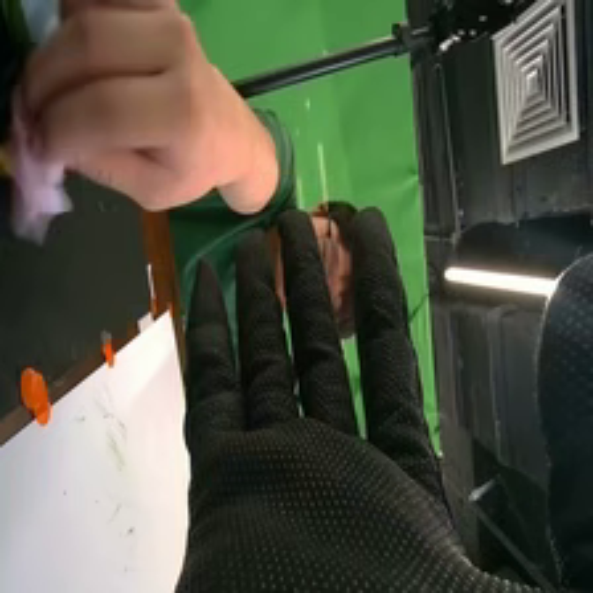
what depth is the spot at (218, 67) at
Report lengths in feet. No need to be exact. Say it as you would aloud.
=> Four feet.
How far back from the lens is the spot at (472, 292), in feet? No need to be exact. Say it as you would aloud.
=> Eight feet.
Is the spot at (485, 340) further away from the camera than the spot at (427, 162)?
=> No.
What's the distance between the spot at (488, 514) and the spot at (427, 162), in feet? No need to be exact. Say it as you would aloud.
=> Six feet.
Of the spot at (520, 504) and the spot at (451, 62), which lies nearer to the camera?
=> The spot at (520, 504).
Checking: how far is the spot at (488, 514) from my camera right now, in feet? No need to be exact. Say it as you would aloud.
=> Seven feet.
